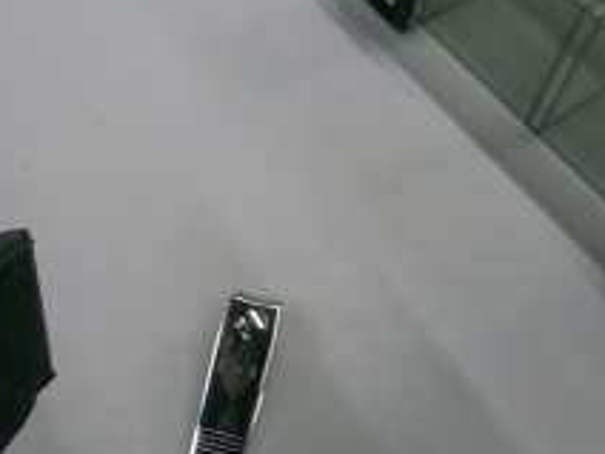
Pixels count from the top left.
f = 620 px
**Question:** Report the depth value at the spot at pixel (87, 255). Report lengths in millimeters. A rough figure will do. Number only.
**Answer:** 150

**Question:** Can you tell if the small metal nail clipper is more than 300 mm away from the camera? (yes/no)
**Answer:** No

